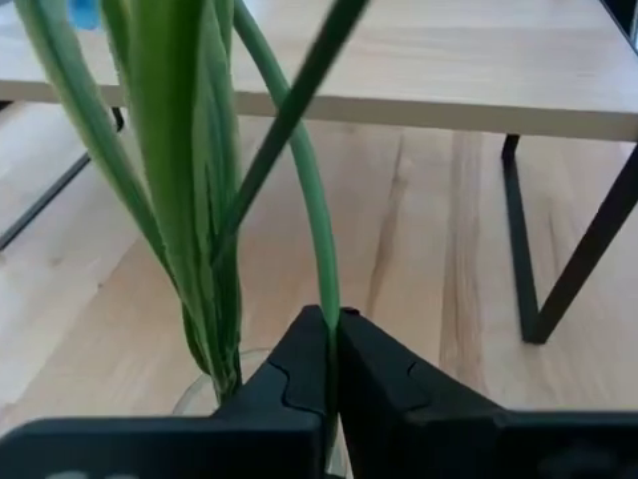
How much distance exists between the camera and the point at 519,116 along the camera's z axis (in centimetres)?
17.1

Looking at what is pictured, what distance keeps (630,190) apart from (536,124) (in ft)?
0.149

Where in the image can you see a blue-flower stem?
[319,229]

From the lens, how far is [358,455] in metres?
0.080

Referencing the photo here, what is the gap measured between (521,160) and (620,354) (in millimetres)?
187

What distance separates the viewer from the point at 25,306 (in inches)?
11.31

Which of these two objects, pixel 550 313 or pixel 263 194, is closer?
pixel 550 313

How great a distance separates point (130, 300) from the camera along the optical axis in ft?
0.952

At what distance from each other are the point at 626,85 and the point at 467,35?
2.91 inches

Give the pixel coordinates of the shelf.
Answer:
[387,60]

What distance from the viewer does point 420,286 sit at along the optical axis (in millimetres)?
295

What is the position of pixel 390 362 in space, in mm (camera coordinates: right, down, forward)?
(12, 21, 75)

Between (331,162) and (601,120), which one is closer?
(601,120)

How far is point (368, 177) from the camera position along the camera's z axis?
1.242 ft

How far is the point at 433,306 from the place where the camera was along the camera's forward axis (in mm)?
283

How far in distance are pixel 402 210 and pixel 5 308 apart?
0.995 ft

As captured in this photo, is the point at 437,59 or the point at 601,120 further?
the point at 437,59

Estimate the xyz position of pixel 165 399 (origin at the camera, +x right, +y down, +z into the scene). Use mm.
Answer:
(-89, 92, 240)

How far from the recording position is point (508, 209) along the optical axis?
34.5 cm
